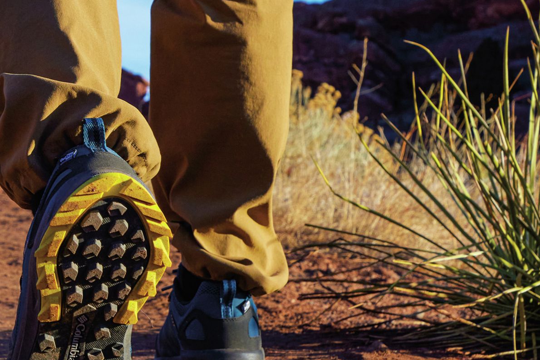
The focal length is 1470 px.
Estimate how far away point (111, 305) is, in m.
1.06
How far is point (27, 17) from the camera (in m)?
1.10
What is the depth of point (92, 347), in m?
1.07
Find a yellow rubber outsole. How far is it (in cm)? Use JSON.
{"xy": [122, 316], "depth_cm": 107.0}
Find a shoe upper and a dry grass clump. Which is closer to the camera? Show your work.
Shoe upper: at (208, 318), depth ≈ 136.6 cm
Dry grass clump: at (499, 213), depth ≈ 166.1 cm
Depths: 136.6 < 166.1
Closer to the camera: shoe upper
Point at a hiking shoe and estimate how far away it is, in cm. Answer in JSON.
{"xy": [82, 322], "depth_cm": 106.5}
